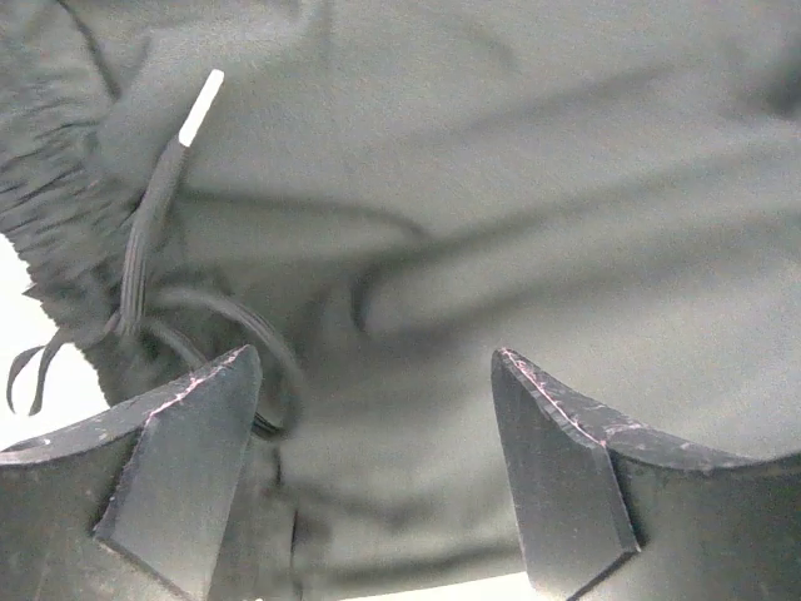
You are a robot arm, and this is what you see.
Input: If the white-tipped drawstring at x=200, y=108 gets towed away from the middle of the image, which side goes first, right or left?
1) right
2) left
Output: 2)
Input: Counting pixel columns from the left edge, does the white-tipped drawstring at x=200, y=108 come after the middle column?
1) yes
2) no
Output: 2)
